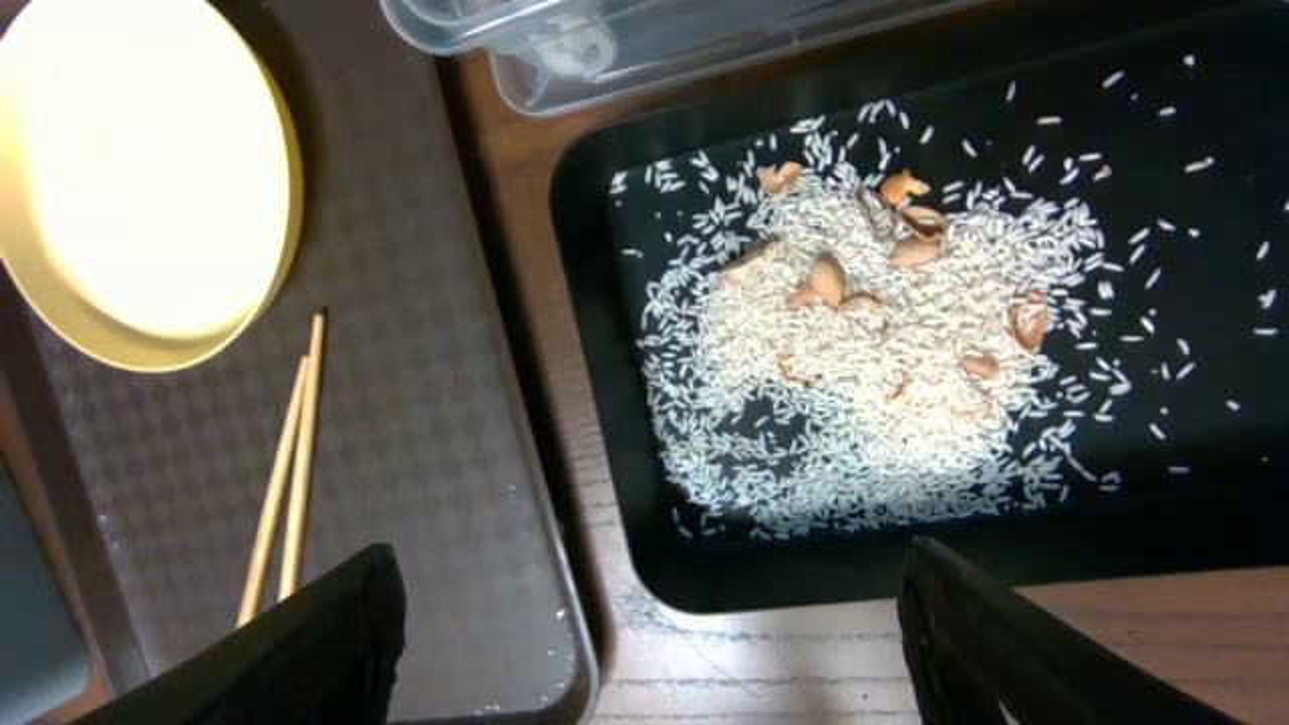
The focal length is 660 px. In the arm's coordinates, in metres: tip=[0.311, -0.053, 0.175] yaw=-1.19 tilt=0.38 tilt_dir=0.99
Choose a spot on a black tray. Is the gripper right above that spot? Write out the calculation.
Black tray: pixel (1179, 522)
Spot straight below the gripper: (739, 391)
Gap right in the image ≈ 0.159 m
Gap up in the image ≈ -0.040 m
Image right, in the arm's axes = (cos(yaw), sin(yaw)) = (cos(-1.19), sin(-1.19)) = (0.372, -0.928)
Image up, in the arm's axes = (-sin(yaw), cos(yaw)) = (0.928, 0.372)
Move = gap right * image right + gap up * image up = 0.159 * (0.372, -0.928) + (-0.040) * (0.928, 0.372) = (0.022, -0.162) m
New position = tip + move = (0.311, -0.053) + (0.022, -0.162) = (0.333, -0.215) m
Length of the move = sqrt(0.022^2 + (-0.162)^2) = 0.163 m
Lined up (within 0.02 m)? 0.163 >= 0.02, so no
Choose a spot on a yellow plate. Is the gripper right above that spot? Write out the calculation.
Yellow plate: pixel (150, 150)
Spot straight below the gripper: (739, 391)
Gap right in the image ≈ -0.293 m
Gap up in the image ≈ 0.110 m
Image right, in the arm's axes = (cos(yaw), sin(yaw)) = (cos(-1.19), sin(-1.19)) = (0.372, -0.928)
Image up, in the arm's axes = (-sin(yaw), cos(yaw)) = (0.928, 0.372)
Move = gap right * image right + gap up * image up = -0.293 * (0.372, -0.928) + 0.110 * (0.928, 0.372) = (-0.007, 0.313) m
New position = tip + move = (0.311, -0.053) + (-0.007, 0.313) = (0.304, 0.260) m
Length of the move = sqrt((-0.007)^2 + 0.313^2) = 0.313 m
Lined up (within 0.02 m)? 0.313 >= 0.02, so no
